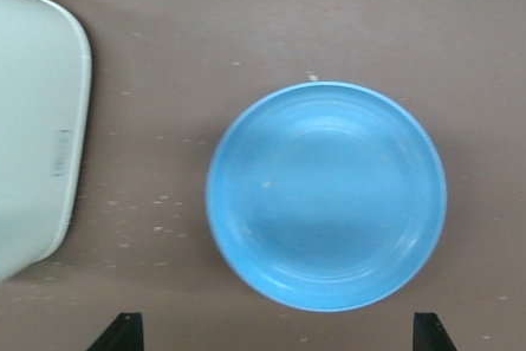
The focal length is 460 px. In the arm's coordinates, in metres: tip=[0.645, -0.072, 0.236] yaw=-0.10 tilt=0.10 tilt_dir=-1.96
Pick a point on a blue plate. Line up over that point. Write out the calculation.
Blue plate: pixel (326, 190)
Where the gripper would land: (304, 171)
Offset right in the image: about 0.019 m
Offset up in the image: about -0.017 m
Image right, in the arm's axes = (cos(yaw), sin(yaw)) = (cos(-0.10), sin(-0.10)) = (0.995, -0.100)
Image up, in the arm's axes = (-sin(yaw), cos(yaw)) = (0.100, 0.995)
Move = offset right * image right + offset up * image up = 0.019 * (0.995, -0.100) + (-0.017) * (0.100, 0.995) = (0.017, -0.019) m
Target = tip + move = (0.645, -0.072) + (0.017, -0.019) = (0.662, -0.091) m
Length of the move = sqrt(0.017^2 + (-0.019)^2) = 0.025 m
Lined up already (within 0.02 m)? 0.025 >= 0.02, so no
